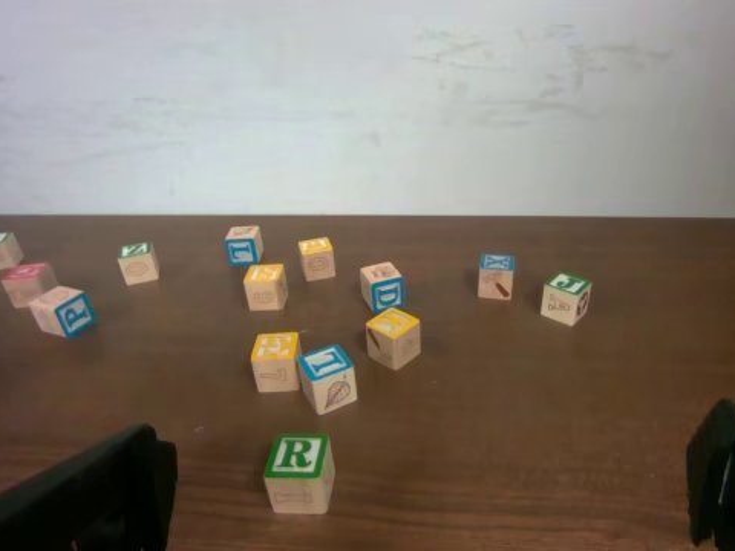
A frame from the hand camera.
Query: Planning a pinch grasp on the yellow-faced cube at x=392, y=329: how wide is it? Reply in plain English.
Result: The span of the yellow-faced cube at x=392, y=329 from edge to edge is 4.1 cm.
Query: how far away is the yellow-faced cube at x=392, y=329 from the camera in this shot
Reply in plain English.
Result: The yellow-faced cube at x=392, y=329 appears at a camera distance of 36.8 cm.
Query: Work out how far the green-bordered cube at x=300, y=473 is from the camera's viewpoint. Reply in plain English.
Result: From the lens, the green-bordered cube at x=300, y=473 is about 25.9 cm away.
